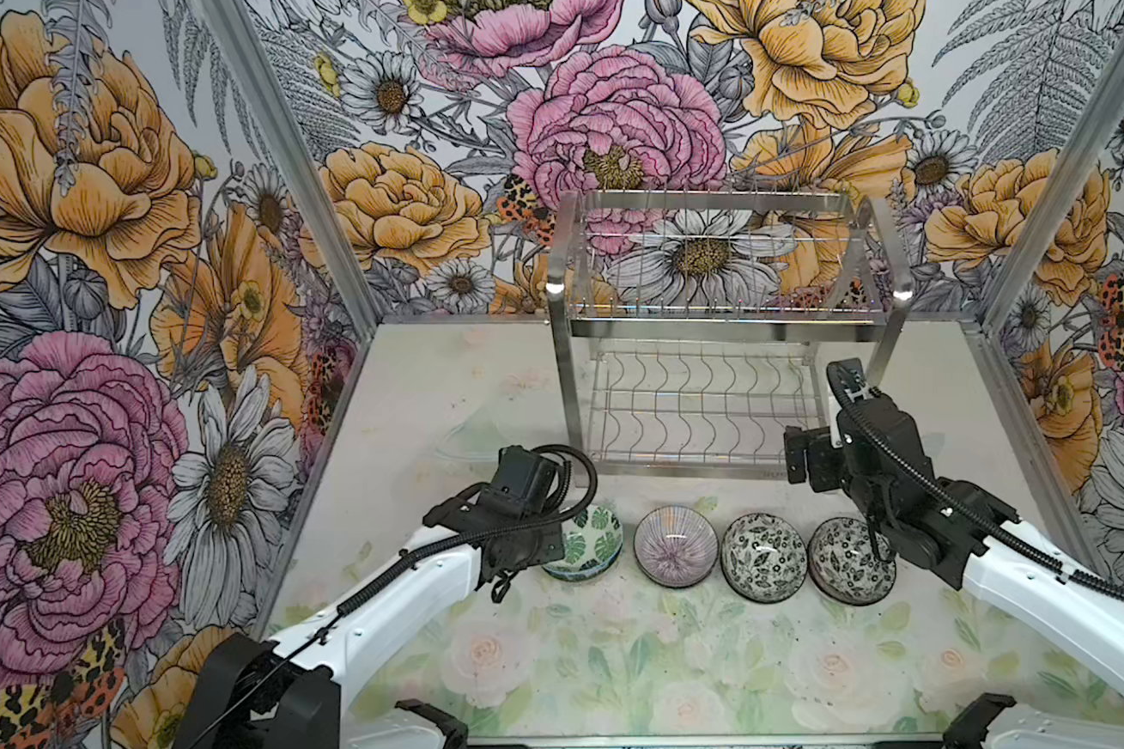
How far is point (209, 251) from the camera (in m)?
0.818
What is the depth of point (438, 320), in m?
1.247
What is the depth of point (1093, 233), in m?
1.004
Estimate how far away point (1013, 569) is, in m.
0.509
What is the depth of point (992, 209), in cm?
110.3
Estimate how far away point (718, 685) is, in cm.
82.6
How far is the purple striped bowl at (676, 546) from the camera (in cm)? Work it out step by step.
Edge pixels: (645, 516), (707, 577)
True span ≈ 11.7 cm
Apparent span = √((707 − 645)² + (577 − 516)²) = 87 px
Focal length ≈ 650 px
Distance from the camera = focal length × true span / apparent span = 650 × 11.7 / 87 = 87.4 cm
